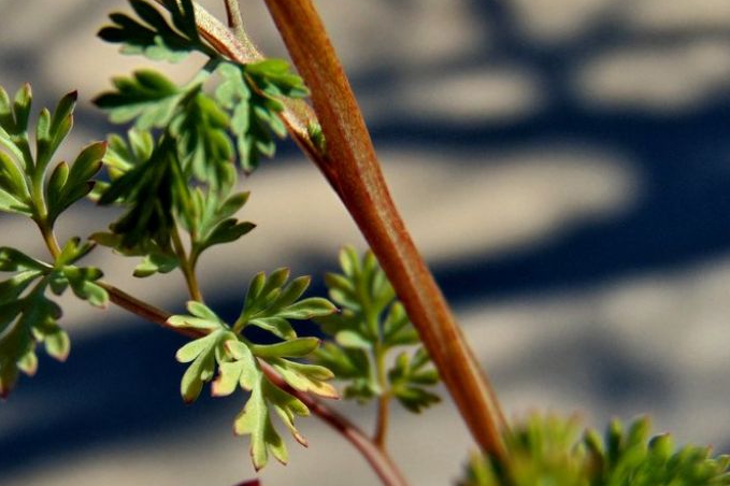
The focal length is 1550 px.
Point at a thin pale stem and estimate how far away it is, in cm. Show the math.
Position in the image: (382, 398)
Edge pixels: (375, 328), (383, 451)
Size in the image = √((383 − 375)² + (451 − 328)²) = 123 px
Real size ≈ 1.3 cm
Depth = focal length × real size ÷ size in the image = 1550 × 1.3 ÷ 123 = 16.4 cm
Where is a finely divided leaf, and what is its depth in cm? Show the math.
Position in the image: (373, 336)
Edge pixels: (340, 253), (413, 411)
Size in the image = √((413 − 340)² + (411 − 253)²) = 174 px
Real size ≈ 1.8 cm
Depth = focal length × real size ÷ size in the image = 1550 × 1.8 ÷ 174 = 16.0 cm
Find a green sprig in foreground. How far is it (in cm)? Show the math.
Position in the image: (252, 359)
Edge pixels: (256, 275), (260, 467)
Size in the image = √((260 − 256)² + (467 − 275)²) = 192 px
Real size ≈ 1.7 cm
Depth = focal length × real size ÷ size in the image = 1550 × 1.7 ÷ 192 = 13.7 cm
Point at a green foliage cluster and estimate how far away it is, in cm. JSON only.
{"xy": [185, 138], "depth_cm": 11.9}
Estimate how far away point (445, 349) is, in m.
0.130
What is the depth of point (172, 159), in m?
0.120
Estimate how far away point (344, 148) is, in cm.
12.1
